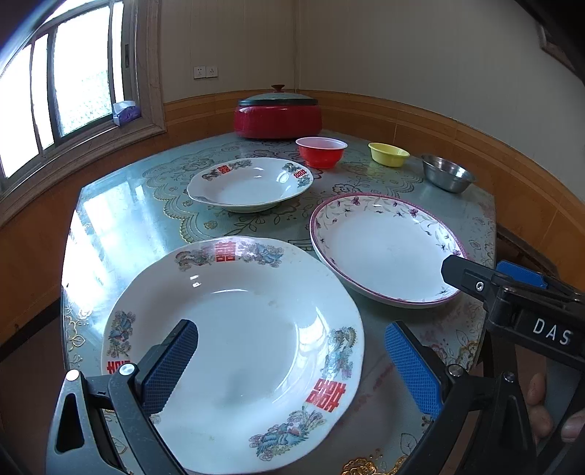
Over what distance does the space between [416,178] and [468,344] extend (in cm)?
45.0

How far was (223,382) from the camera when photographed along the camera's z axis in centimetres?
14.3

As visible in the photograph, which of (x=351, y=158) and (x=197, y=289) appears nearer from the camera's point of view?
(x=197, y=289)

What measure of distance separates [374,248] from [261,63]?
1.73 m

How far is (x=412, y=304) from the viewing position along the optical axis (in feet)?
0.56

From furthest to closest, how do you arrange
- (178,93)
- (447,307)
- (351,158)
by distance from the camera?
1. (178,93)
2. (351,158)
3. (447,307)

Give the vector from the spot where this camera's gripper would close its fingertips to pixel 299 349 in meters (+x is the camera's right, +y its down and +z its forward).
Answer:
(0.007, 0.037, 0.032)

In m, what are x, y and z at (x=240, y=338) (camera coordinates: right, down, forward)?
(-0.041, 0.067, 0.171)

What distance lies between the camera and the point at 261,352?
0.16 m

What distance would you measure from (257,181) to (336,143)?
23.9 cm

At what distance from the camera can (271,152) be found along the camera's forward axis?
0.58 m

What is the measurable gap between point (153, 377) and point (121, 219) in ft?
1.27

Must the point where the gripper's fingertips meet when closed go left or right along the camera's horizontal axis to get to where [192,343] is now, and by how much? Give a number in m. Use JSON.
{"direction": "left", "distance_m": 0.052}

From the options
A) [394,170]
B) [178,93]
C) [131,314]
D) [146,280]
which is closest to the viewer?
[131,314]

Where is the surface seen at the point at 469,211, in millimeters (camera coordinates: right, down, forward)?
(398, -98, 378)

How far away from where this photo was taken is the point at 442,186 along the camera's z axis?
440 millimetres

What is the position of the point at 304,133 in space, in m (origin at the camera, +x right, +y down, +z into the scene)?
(0.046, -0.413, 0.680)

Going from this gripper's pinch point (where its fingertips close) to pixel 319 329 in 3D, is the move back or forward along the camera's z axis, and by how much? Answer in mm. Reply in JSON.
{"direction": "forward", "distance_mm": 32}

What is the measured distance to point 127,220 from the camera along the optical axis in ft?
1.06

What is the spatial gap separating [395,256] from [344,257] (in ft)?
0.22

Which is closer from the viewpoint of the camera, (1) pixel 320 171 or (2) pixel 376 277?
(2) pixel 376 277

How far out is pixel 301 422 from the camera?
105 mm

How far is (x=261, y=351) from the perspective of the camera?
163 mm

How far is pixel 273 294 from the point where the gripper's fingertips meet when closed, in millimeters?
70

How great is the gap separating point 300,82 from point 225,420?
2.08m

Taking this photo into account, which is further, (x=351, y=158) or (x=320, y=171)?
(x=351, y=158)

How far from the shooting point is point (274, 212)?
0.33 meters
